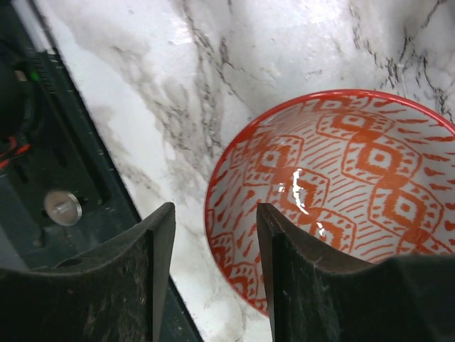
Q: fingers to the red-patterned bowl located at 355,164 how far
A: 80 mm
